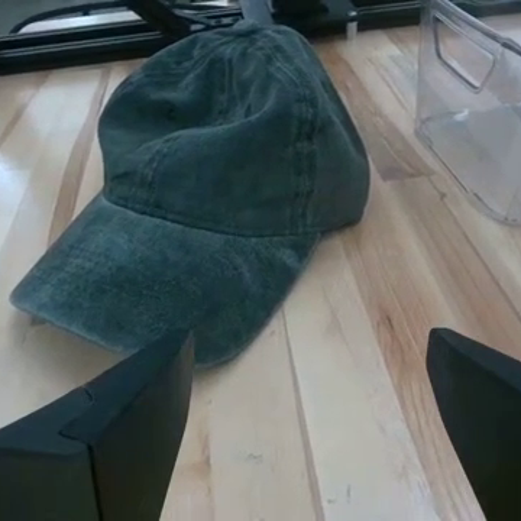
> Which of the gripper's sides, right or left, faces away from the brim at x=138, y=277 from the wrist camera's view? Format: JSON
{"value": "right"}
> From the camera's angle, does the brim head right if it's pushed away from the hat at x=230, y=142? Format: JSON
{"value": "no"}
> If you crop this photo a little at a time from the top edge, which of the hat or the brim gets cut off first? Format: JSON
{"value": "the hat"}
